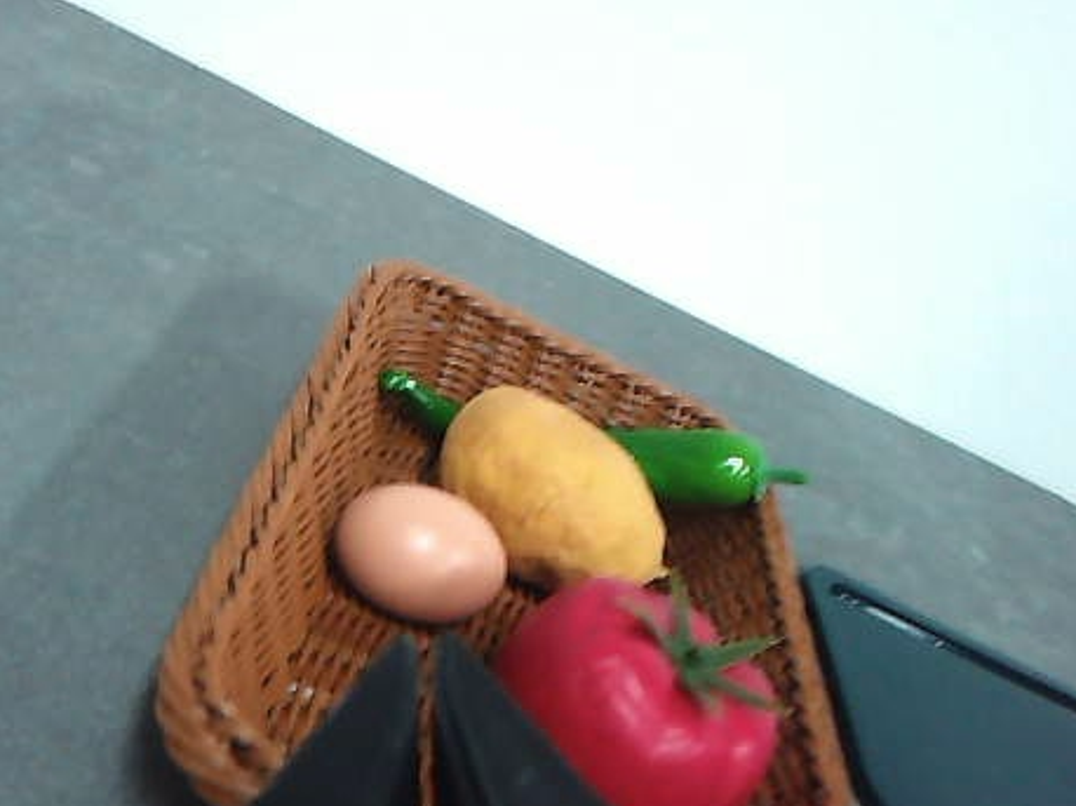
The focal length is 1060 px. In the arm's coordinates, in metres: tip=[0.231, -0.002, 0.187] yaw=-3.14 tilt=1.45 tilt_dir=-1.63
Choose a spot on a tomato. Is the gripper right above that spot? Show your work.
Tomato: at (644, 715)
Spot straight below the gripper: below the picture
Offset right in the picture ≈ 0.101 m
Offset up in the picture ≈ 0.115 m
Picture right, in the arm's axes = (cos(yaw), sin(yaw)) = (cos(-3.14), sin(-3.14)) = (-1.000, -0.002)
Picture up, in the arm's axes = (-sin(yaw), cos(yaw)) = (0.002, -1.000)
Move = offset right × picture right + offset up × picture up = 0.101 × (-1.000, -0.002) + 0.115 × (0.002, -1.000) = (-0.101, -0.115) m
Goal = tip + move = (0.231, -0.002) + (-0.101, -0.115) = (0.130, -0.117) m
Distance to move = √((-0.101)² + (-0.115)²) = 0.153 m
Lined up (within 0.02 m)? 0.153 ≥ 0.02, so no
